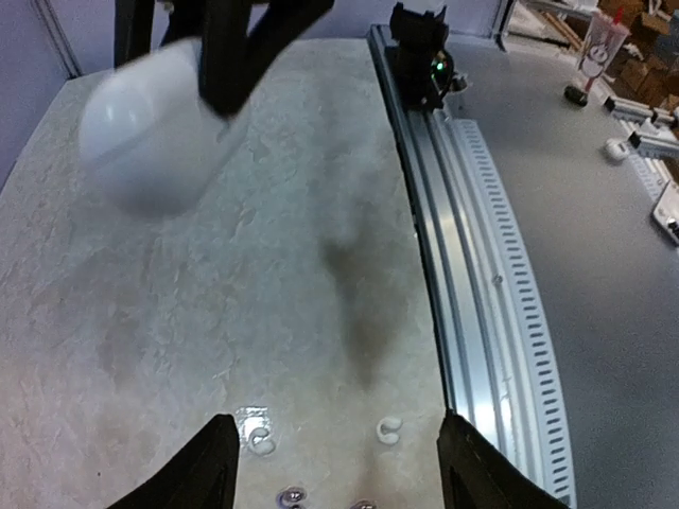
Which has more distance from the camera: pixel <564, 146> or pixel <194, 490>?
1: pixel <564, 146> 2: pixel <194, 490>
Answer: 1
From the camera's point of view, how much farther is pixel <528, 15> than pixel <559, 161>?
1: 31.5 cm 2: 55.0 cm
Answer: 1
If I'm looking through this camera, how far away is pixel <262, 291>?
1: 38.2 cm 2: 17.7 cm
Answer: 1
